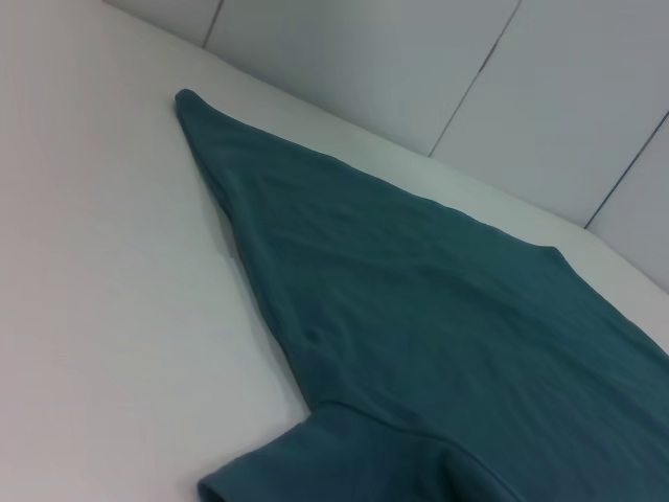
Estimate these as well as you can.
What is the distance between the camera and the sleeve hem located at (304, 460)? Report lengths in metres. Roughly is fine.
0.26m
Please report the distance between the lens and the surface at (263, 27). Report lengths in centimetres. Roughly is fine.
91cm
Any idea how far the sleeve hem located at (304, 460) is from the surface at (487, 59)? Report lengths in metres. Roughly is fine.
0.88m
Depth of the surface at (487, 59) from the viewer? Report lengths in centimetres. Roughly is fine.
101cm
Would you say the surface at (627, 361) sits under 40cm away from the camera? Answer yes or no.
No
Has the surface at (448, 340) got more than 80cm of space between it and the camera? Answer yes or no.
No
